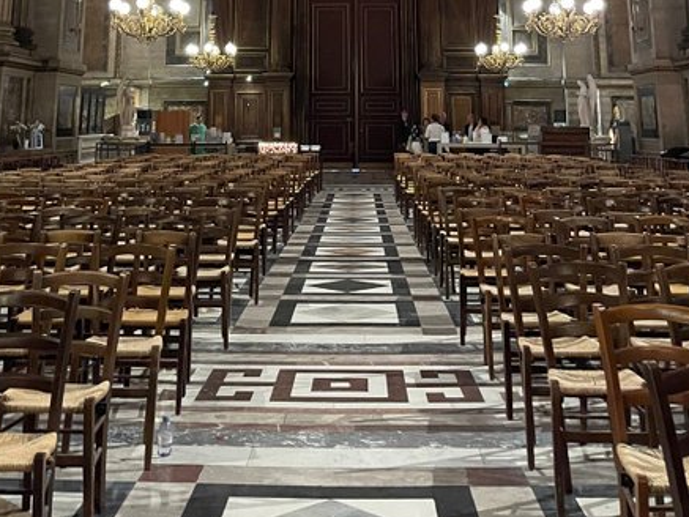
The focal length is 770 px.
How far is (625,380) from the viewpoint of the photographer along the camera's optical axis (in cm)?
385

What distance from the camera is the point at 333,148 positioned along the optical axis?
32.0 metres

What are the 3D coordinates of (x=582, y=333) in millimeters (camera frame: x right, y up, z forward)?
(1174, -369, 3838)

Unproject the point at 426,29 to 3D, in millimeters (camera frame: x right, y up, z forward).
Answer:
(3192, 8946, 30056)

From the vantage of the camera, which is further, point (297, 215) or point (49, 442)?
point (297, 215)

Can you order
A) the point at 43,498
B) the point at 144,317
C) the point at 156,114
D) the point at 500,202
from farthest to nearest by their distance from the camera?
the point at 156,114 > the point at 500,202 > the point at 144,317 > the point at 43,498

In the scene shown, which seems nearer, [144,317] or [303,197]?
[144,317]

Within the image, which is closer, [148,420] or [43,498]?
[43,498]

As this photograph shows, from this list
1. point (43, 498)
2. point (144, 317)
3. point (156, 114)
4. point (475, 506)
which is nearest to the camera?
point (43, 498)

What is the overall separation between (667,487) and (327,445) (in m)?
2.23

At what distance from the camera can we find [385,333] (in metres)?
7.41

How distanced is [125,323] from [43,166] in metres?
16.6

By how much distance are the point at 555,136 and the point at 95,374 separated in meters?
22.4

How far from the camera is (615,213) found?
7.66 meters

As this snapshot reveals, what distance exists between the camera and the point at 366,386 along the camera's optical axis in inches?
225

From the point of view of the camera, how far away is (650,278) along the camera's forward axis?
4695 mm

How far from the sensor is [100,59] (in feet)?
104

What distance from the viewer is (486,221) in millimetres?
7076

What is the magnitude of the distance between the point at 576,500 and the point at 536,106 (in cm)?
2907

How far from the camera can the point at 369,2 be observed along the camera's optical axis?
104 feet

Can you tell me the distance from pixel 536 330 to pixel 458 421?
2.95ft

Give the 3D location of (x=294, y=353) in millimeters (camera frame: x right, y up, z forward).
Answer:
(-437, -824, 6664)

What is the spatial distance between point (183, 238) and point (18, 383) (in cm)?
258
